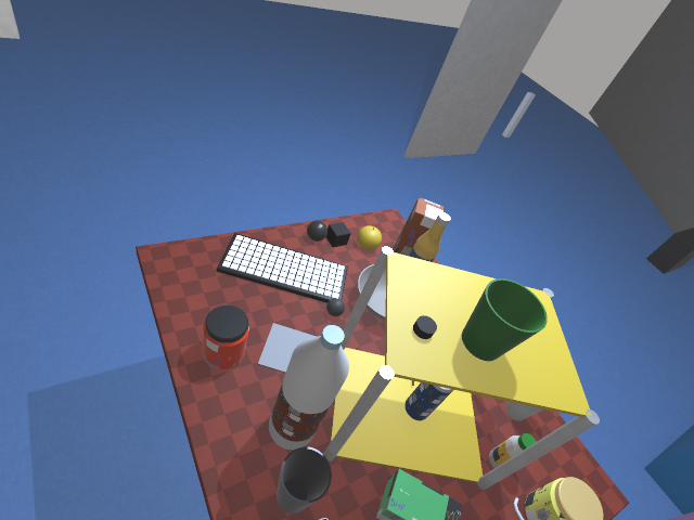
> What depth would a depth sensor at the camera report for the keyboard located at (283, 269) (cm)?
101 centimeters
> What depth would a depth sensor at the camera report for the cube located at (337, 234) (cm)?
111 centimeters
> What depth would a depth sensor at the camera report for the ball located at (317, 231) (cm)?
109 centimeters
